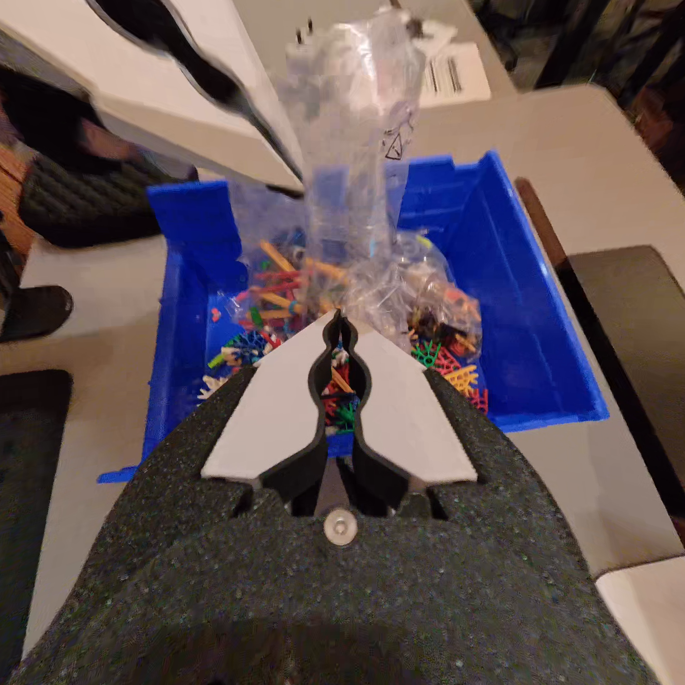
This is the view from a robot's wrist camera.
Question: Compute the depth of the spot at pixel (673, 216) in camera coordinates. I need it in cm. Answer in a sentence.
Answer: From the viewpoint of this photo, the spot at pixel (673, 216) is 32.7 cm away.

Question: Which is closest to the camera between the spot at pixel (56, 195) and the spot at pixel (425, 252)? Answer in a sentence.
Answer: Of the spot at pixel (56, 195) and the spot at pixel (425, 252), the shallower in depth is the spot at pixel (425, 252).

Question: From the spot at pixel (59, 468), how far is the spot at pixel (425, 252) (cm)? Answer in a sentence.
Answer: The segment joining the spot at pixel (59, 468) and the spot at pixel (425, 252) has a length of 38.2 cm.

